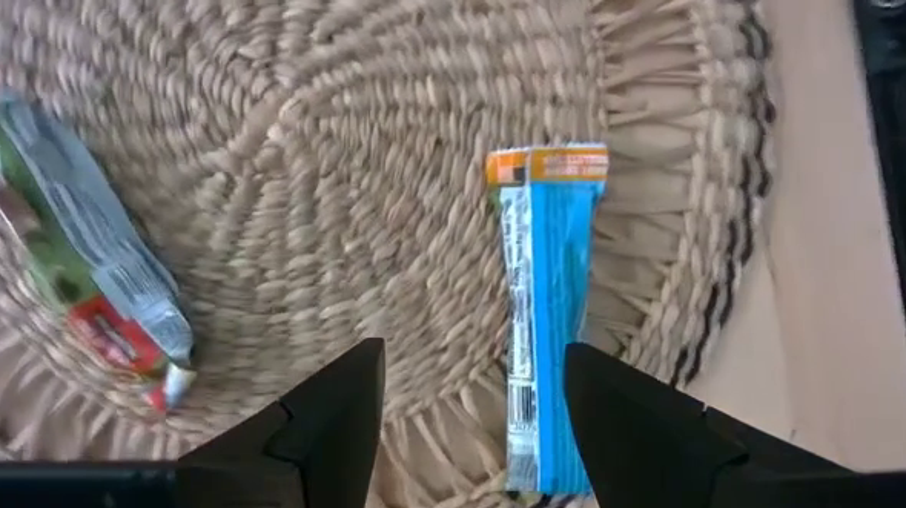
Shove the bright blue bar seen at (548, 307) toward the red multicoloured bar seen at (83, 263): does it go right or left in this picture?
left

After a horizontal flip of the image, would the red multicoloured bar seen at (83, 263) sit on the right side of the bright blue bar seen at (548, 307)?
yes

